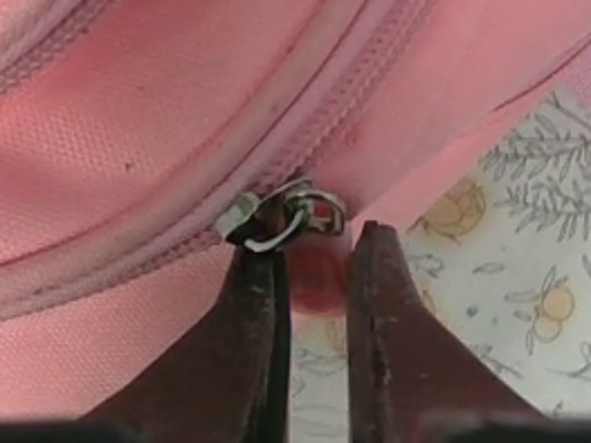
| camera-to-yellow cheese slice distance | not visible |
